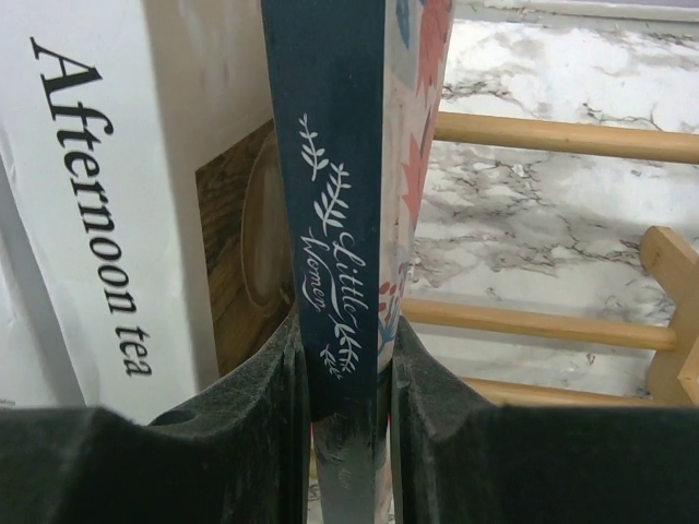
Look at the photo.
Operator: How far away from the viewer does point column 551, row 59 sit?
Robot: About 396mm
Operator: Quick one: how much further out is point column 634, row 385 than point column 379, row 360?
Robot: About 207mm
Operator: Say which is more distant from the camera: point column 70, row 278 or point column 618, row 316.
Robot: Point column 618, row 316
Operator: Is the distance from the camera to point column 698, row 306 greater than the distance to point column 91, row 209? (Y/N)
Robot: Y
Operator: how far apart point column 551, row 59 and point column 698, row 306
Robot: About 241mm
